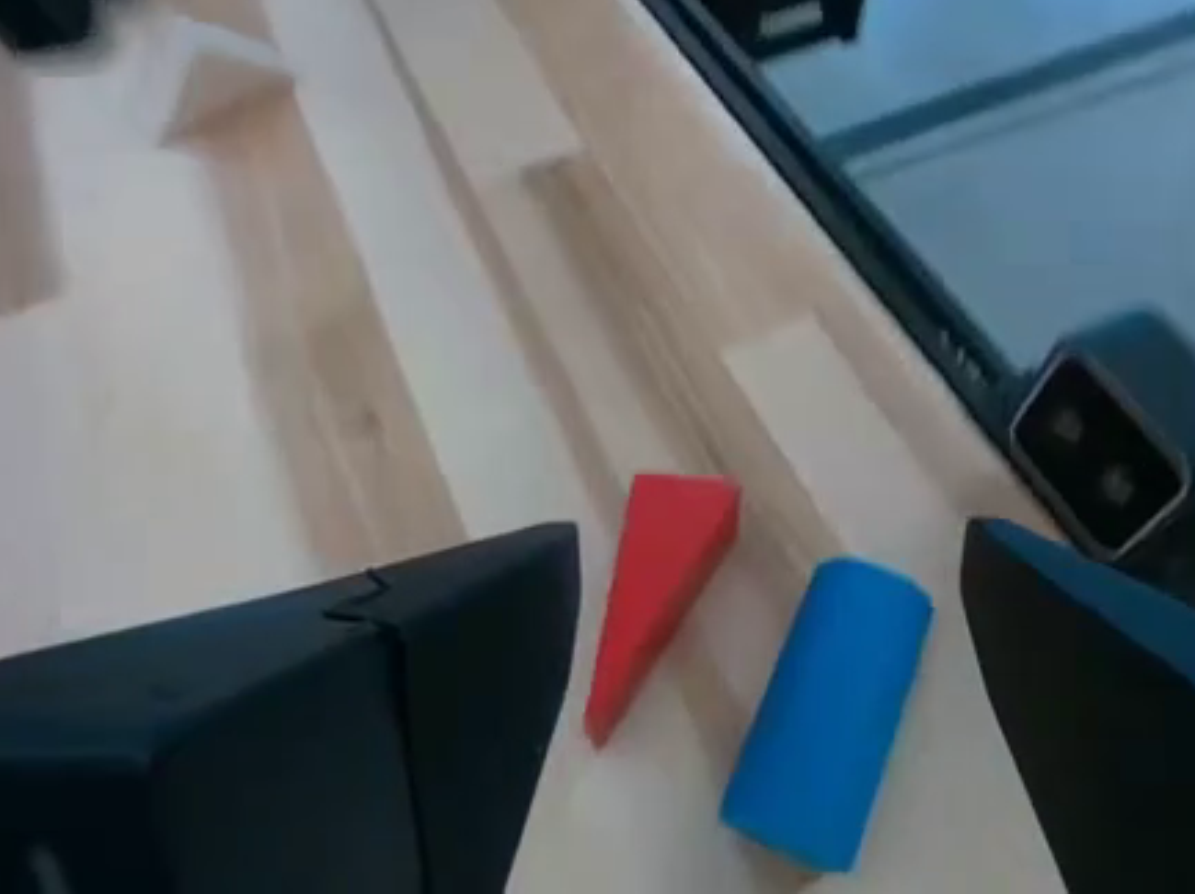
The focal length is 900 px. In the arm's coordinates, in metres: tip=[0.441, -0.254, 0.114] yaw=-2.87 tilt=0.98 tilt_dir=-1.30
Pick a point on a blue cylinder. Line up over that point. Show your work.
Blue cylinder: at (826, 710)
Going straight down, the gripper lands at: (740, 767)
Error right in the picture: about 0.017 m
Error up in the picture: about 0.010 m
Picture right, in the arm's axes = (cos(yaw), sin(yaw)) = (cos(-2.87), sin(-2.87)) = (-0.963, -0.268)
Picture up, in the arm's axes = (-sin(yaw), cos(yaw)) = (0.268, -0.963)
Move = error right * picture right + error up * picture up = 0.017 * (-0.963, -0.268) + 0.010 * (0.268, -0.963) = (-0.014, -0.014) m
Target = tip + move = (0.441, -0.254) + (-0.014, -0.014) = (0.427, -0.268) m
Distance to move = sqrt((-0.014)^2 + (-0.014)^2) = 0.01980 m
Already lined up (within 0.02 m)? 0.01980 < 0.02, so yes
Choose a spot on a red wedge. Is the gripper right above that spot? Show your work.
Red wedge: at (655, 589)
Going straight down, the gripper lands at: (740, 767)
Error right in the picture: about -0.019 m
Error up in the picture: about 0.036 m
Picture right, in the arm's axes = (cos(yaw), sin(yaw)) = (cos(-2.87), sin(-2.87)) = (-0.963, -0.268)
Picture up, in the arm's axes = (-sin(yaw), cos(yaw)) = (0.268, -0.963)
Move = error right * picture right + error up * picture up = -0.019 * (-0.963, -0.268) + 0.036 * (0.268, -0.963) = (0.028, -0.030) m
Target = tip + move = (0.441, -0.254) + (0.028, -0.030) = (0.469, -0.284) m
Distance to move = sqrt(0.028^2 + (-0.030)^2) = 0.041 m
Lined up (within 0.02 m)? 0.041 >= 0.02, so no
